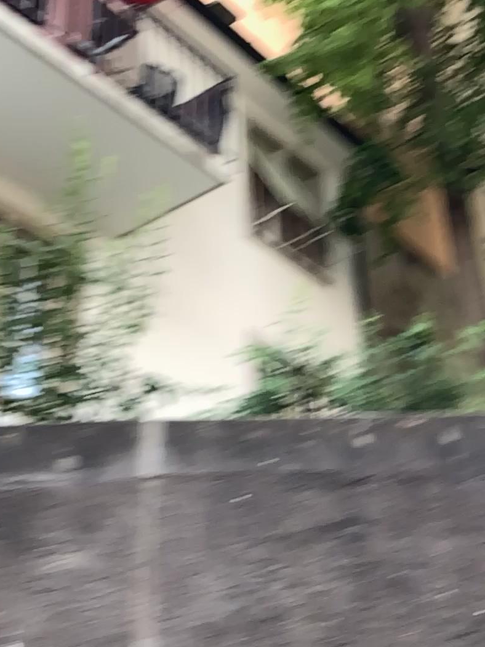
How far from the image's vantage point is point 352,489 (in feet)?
7.49

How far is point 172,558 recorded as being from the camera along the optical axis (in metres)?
2.18

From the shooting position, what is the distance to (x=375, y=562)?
2.20 metres

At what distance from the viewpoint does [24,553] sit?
7.16ft

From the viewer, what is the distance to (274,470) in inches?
90.3

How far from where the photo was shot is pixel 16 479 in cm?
227

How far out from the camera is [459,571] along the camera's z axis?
86.5 inches

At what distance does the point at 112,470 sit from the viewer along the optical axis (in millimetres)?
2283
